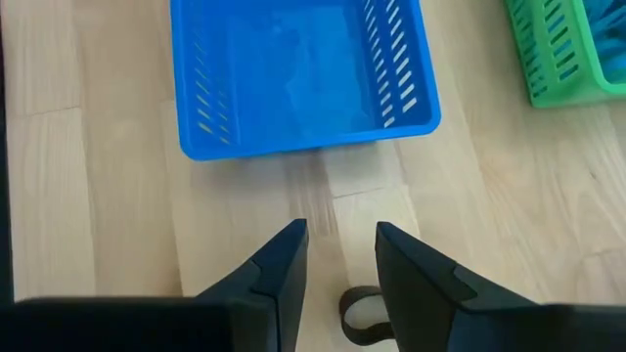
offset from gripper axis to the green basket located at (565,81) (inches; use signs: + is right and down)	[5, -2]
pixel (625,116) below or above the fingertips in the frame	above
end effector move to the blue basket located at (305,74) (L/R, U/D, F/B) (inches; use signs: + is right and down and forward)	[-1, -2, 4]
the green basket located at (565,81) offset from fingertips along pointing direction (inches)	3
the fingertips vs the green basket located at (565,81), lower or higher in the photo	lower
